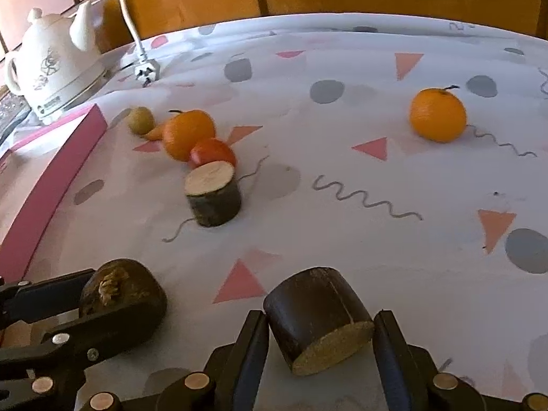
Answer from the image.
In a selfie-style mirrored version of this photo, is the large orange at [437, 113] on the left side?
yes

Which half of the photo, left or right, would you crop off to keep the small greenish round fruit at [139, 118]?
right

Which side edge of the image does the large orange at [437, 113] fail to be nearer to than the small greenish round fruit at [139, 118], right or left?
left

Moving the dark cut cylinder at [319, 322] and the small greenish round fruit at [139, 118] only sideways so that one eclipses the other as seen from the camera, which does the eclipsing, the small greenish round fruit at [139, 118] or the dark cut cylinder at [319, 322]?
the dark cut cylinder

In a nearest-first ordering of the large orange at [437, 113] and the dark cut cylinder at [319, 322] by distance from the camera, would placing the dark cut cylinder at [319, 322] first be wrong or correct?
correct

